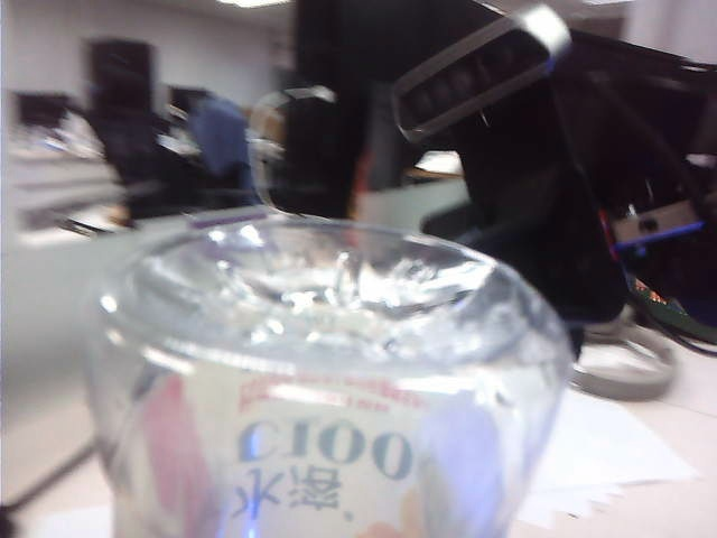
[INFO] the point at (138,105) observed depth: 213 centimetres
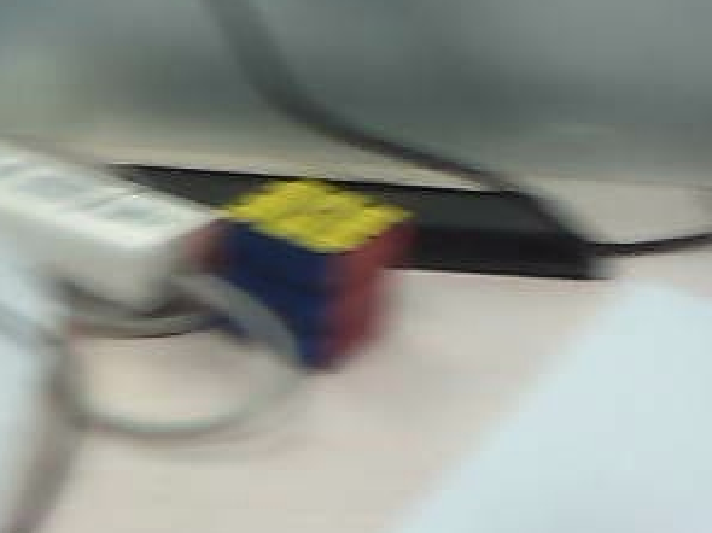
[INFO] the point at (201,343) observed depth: 47 centimetres
